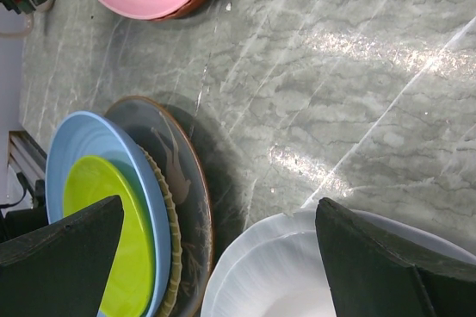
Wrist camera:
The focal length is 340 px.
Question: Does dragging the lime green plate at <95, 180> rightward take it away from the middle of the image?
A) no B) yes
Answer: A

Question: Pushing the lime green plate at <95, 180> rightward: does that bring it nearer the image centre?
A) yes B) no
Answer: A

